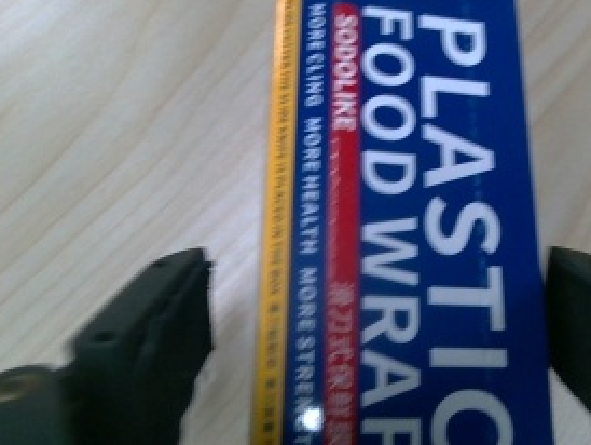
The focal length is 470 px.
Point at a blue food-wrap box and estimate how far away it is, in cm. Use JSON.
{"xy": [404, 420], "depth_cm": 7.4}
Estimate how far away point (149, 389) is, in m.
0.07
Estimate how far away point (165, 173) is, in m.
0.14
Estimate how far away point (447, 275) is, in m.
0.08
